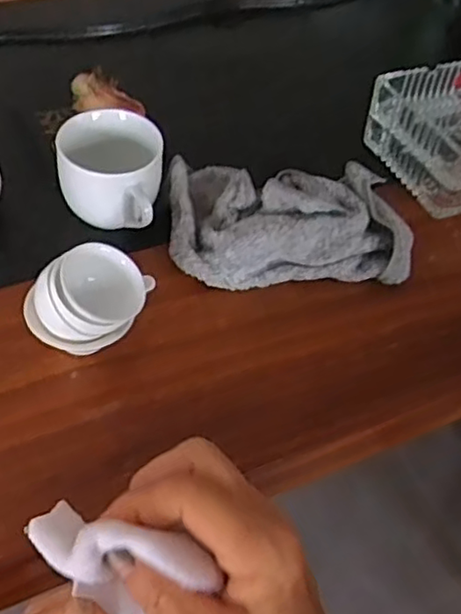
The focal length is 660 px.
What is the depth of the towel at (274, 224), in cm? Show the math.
Edge pixels: (169, 227), (413, 235)
Actual size ≈ 18.4 cm
Apparent size = √((413 - 169)² + (235 - 227)²) = 244 px
Depth = focal length × actual size / apparent size = 660 × 18.4 / 244 = 49.8 cm
